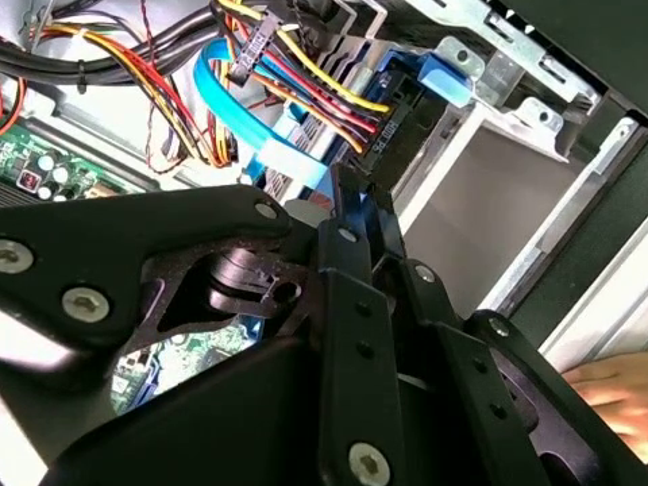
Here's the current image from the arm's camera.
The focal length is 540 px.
From the camera's point of view, which is nearer: pixel x=420, y=30 or pixel x=42, y=371?
pixel x=42, y=371

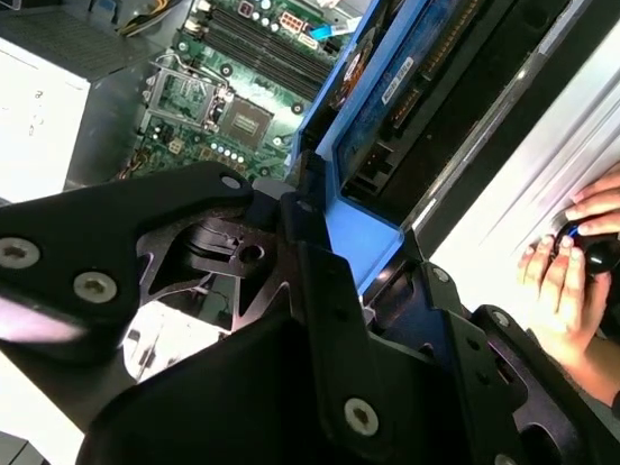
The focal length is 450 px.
From the camera's point of view, which is nearer: pixel x=231, y=16 or pixel x=561, y=236?
pixel x=231, y=16

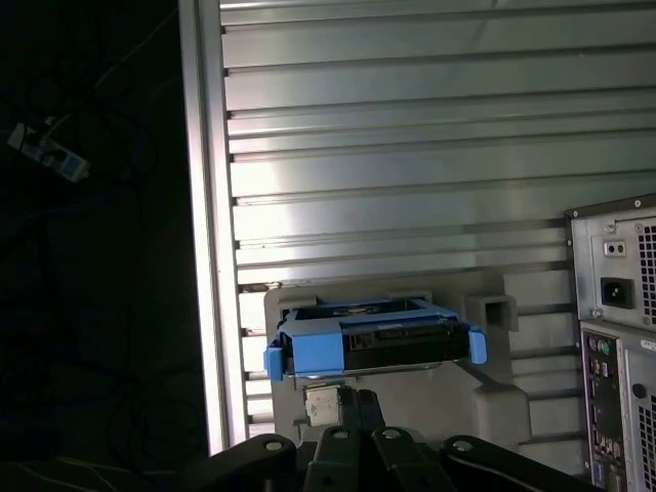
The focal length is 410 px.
From the camera's point of view, which is nearer: pixel x=106, y=92 or pixel x=612, y=120?
pixel x=612, y=120

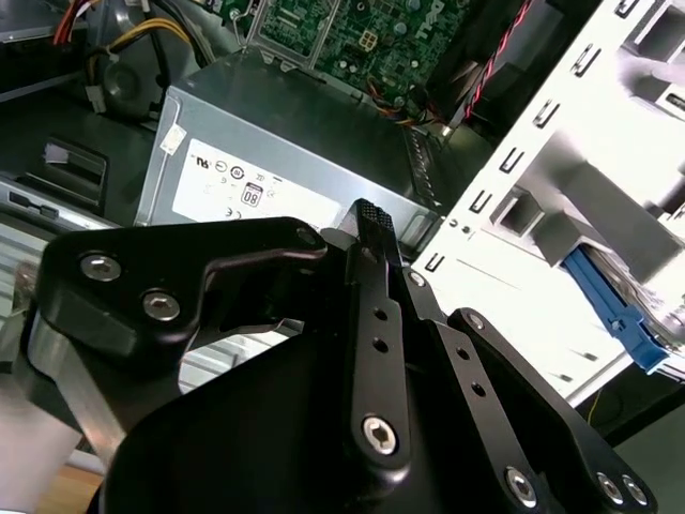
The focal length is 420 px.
From the camera's point of view, which is nearer: pixel x=226, y=154 or pixel x=679, y=185?
pixel x=226, y=154

